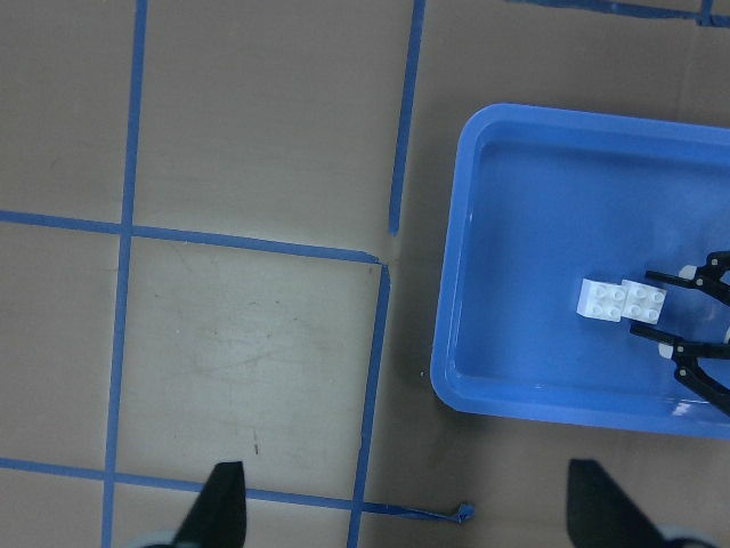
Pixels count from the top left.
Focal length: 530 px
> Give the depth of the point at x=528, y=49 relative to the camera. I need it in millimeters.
About 463 millimeters.
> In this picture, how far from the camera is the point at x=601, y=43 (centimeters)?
Roughly 46.1 centimeters.
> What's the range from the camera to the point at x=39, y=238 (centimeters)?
Roughly 48.8 centimeters from the viewpoint.
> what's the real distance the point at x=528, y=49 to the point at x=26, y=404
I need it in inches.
Best guess: 22.5 inches.
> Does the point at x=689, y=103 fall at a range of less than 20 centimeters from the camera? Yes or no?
no
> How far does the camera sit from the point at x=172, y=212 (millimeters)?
It's roughly 484 millimeters from the lens.
